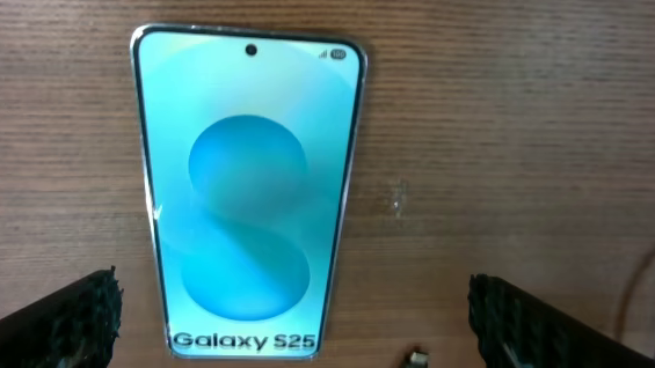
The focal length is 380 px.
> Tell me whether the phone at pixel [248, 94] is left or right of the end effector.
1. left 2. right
1.
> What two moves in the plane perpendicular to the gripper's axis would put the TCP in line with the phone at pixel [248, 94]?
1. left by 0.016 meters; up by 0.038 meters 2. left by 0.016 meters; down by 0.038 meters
1.
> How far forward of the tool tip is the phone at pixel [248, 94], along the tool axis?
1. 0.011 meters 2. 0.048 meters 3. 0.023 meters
2.
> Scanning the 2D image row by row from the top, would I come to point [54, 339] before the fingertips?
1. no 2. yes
1.
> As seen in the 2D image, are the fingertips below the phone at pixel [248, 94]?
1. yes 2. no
1.
